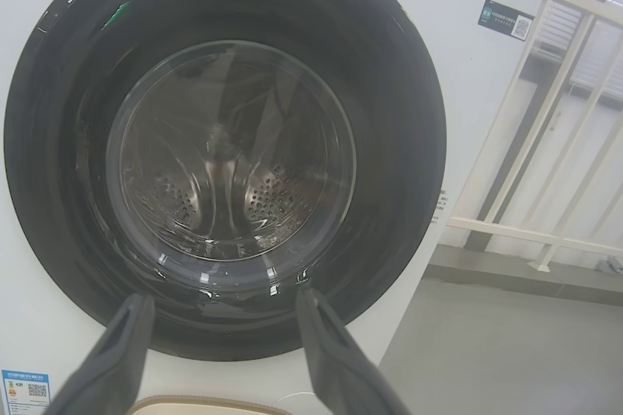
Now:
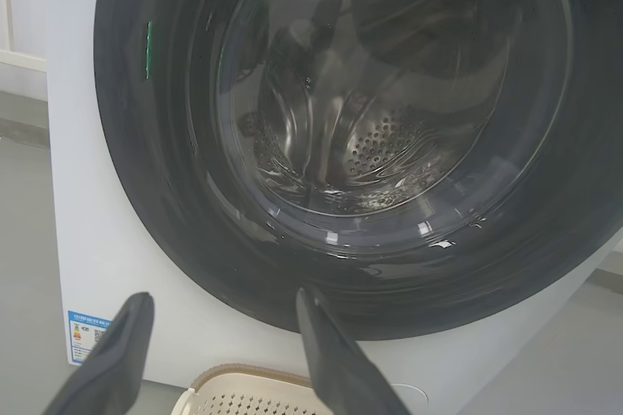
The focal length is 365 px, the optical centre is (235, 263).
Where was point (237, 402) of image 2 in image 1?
out of view
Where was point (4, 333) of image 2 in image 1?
out of view
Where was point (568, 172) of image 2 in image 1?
[372, 213]
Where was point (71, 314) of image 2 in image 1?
[5, 373]
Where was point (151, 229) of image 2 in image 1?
[67, 290]
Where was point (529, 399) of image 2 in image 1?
[428, 391]
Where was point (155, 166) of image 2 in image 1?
[63, 240]
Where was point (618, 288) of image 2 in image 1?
[504, 286]
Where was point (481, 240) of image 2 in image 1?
[327, 267]
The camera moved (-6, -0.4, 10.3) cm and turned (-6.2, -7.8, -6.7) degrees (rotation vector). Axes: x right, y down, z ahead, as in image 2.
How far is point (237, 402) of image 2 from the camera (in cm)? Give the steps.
In image 1: out of view, so can't triangulate
Depth by eye ≈ 49.9 cm
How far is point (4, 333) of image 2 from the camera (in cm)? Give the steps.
In image 1: out of view, so can't triangulate
Depth by eye ≈ 60.5 cm
